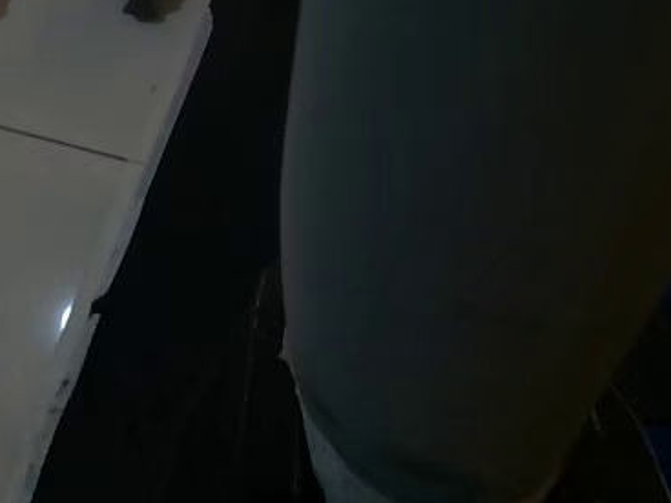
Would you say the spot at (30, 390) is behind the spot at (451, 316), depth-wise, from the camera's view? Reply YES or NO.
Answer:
YES
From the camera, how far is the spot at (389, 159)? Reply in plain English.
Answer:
Maybe 7.1 cm.
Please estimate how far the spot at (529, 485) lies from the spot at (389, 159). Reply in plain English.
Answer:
Roughly 3.3 cm.
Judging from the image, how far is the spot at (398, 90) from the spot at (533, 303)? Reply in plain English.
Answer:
Around 2.6 cm, point to point.
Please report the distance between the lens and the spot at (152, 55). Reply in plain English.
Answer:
I'd say 77.0 cm.
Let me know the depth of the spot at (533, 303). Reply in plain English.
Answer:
7.5 cm.
